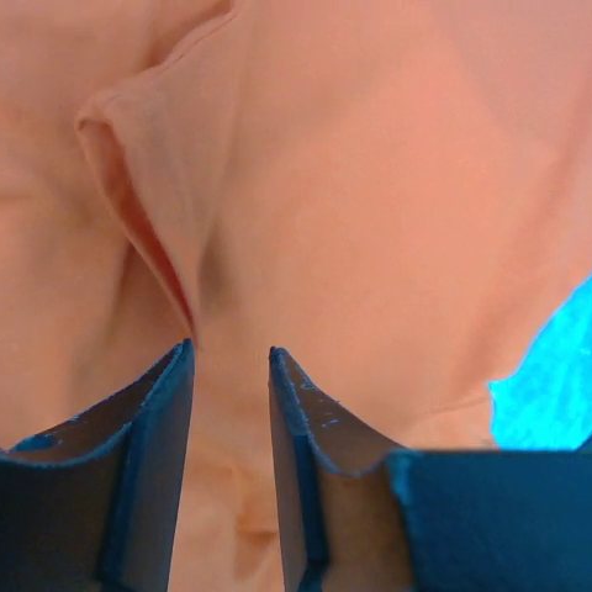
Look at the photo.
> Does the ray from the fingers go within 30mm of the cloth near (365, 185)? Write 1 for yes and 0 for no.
0
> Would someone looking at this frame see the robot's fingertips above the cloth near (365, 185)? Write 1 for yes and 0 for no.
0
